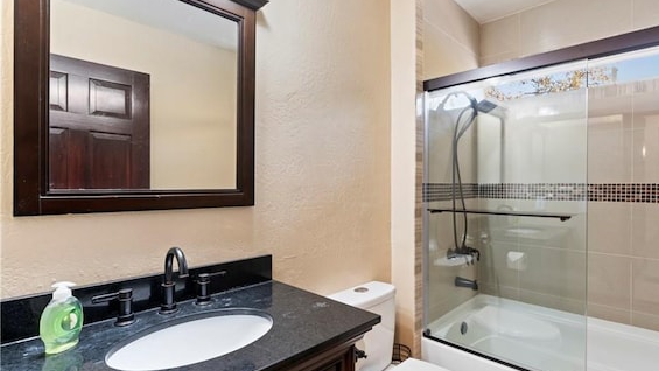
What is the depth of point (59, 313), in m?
0.796
